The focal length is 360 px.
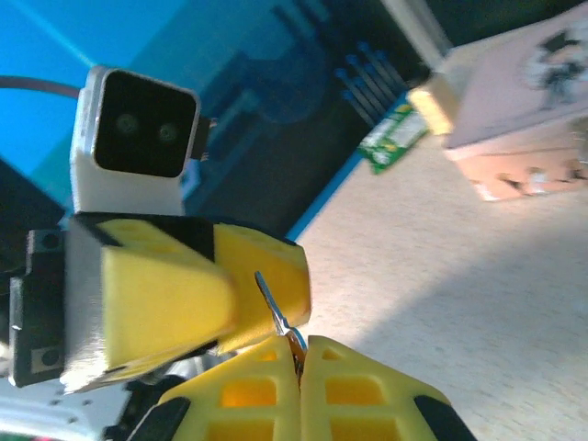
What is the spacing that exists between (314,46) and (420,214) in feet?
1.35

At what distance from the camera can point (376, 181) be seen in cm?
61.1

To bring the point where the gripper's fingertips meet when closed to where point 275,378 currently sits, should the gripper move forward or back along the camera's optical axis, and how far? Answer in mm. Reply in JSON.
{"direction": "back", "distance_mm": 22}

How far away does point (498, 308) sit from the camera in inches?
12.52

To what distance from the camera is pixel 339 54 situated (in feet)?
2.33

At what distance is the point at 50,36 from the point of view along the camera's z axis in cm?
53.7

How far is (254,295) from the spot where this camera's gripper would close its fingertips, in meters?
0.05

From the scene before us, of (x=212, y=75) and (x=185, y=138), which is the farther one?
(x=212, y=75)

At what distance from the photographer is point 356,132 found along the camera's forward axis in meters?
0.76

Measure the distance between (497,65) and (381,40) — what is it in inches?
15.43

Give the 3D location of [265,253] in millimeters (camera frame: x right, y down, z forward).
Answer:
(-12, 11, 138)

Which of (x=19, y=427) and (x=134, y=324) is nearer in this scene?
(x=134, y=324)

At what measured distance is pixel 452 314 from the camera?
1.138 ft

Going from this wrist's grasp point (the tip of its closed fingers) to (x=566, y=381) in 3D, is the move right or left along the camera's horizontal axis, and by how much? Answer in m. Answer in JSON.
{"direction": "right", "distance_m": 0.189}

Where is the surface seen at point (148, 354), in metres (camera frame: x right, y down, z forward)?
(-0.038, 0.034, 0.093)

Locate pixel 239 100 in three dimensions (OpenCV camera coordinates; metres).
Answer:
(-0.103, -0.227, 0.660)

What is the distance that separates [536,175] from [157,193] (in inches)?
13.66

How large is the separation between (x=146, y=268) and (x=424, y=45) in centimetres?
81.4

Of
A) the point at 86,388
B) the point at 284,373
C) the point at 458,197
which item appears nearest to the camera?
the point at 284,373

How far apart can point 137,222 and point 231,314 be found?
2.28 inches

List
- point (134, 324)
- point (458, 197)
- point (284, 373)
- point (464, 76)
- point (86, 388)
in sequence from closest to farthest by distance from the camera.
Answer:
point (284, 373) → point (134, 324) → point (86, 388) → point (458, 197) → point (464, 76)

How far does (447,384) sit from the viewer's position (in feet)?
1.01

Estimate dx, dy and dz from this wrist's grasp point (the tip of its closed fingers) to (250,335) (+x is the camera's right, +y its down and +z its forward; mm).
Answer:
(-18, 7, 40)

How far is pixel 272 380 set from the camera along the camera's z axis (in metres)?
0.07

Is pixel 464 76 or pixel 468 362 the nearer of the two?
pixel 468 362

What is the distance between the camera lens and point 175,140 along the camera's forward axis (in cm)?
16.1

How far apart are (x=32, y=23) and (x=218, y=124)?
30.1 cm
